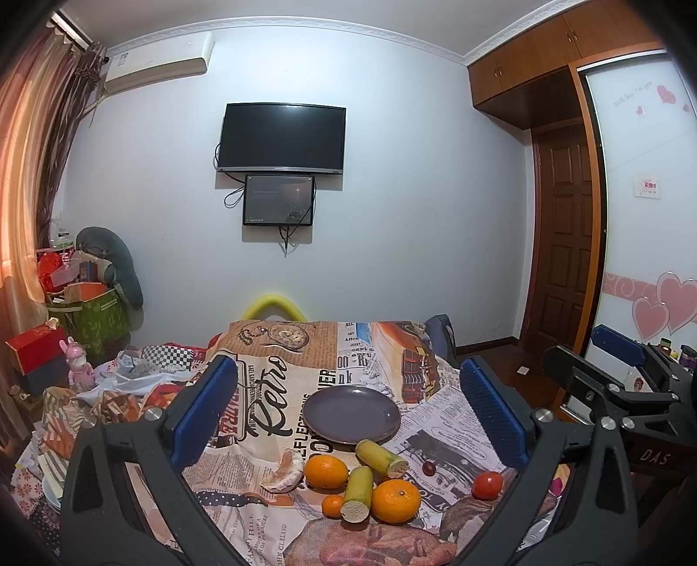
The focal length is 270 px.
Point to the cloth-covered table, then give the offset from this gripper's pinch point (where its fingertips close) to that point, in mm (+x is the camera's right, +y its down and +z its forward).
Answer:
(270,392), offset (-174, 213, 409)

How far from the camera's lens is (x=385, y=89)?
1.481 metres

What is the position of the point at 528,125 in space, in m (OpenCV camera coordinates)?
(1.590, -1.378, 1.691)

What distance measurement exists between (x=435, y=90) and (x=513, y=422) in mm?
2174

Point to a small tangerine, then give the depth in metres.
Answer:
(333, 506), 0.249 metres

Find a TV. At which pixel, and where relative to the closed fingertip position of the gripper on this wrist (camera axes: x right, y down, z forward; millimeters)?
[282,138], offset (-377, -835, 1202)

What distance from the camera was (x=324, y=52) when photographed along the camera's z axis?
1322mm

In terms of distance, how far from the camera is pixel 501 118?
5.682 ft

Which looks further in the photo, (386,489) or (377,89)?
(377,89)

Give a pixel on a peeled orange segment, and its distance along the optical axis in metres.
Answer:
(285, 473), 0.314 metres

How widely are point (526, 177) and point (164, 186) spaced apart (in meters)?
2.816

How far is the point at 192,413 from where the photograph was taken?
0.071 metres

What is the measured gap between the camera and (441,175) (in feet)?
5.562

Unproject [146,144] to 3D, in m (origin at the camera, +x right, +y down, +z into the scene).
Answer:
(-1.275, -0.855, 1.156)

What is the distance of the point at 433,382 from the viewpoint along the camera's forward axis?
621 millimetres

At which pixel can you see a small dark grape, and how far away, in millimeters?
(428, 468), 340 millimeters

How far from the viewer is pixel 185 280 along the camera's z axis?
54.74 inches

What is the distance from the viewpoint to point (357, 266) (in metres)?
1.656

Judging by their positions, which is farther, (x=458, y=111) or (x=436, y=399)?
(x=458, y=111)

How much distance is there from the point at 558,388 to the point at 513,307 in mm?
910

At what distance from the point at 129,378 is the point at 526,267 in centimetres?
269.6

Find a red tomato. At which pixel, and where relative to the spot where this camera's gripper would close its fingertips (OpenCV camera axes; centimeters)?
[487, 486], offset (20.3, 26.8, 13.7)

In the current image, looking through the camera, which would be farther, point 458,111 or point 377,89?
point 458,111
